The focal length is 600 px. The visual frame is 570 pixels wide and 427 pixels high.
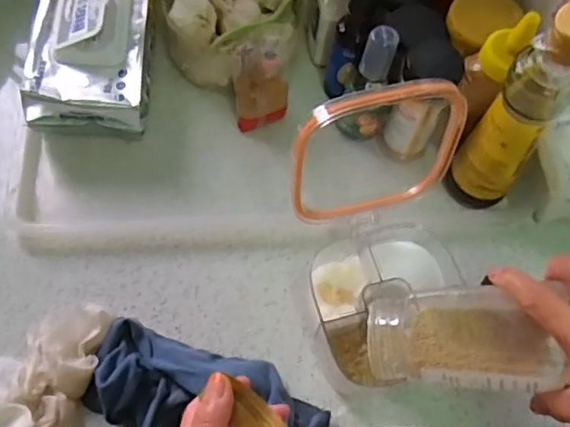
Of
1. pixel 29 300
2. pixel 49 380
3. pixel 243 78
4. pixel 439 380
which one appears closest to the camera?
pixel 439 380

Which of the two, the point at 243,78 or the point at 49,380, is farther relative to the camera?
the point at 243,78

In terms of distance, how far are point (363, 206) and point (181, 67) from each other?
0.973 ft

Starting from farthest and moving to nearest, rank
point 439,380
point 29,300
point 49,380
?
1. point 29,300
2. point 49,380
3. point 439,380

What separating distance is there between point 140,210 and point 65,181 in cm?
8.7

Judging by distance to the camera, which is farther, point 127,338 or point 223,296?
point 223,296

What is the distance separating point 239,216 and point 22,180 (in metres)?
0.227

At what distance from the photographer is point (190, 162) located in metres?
0.635

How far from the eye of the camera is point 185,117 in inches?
25.93

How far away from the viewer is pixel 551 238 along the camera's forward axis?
2.118ft

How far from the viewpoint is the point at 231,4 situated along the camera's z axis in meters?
0.646

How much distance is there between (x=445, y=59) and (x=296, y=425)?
40.5 cm

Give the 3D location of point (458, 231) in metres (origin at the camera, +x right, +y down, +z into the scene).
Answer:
(0.190, 0.020, 0.661)

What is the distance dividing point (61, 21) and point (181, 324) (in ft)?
1.073

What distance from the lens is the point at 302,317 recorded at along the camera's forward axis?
576mm

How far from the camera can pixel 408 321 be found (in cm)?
48.6

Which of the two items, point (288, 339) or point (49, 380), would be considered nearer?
point (49, 380)

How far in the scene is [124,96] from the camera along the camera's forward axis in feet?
1.913

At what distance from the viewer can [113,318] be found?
1.753 feet

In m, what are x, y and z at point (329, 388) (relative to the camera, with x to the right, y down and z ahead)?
(0.040, 0.161, 0.548)

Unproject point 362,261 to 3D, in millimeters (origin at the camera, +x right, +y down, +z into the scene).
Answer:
(73, 45, 568)

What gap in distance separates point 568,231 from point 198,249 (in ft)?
1.295

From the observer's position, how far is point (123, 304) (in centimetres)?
56.8
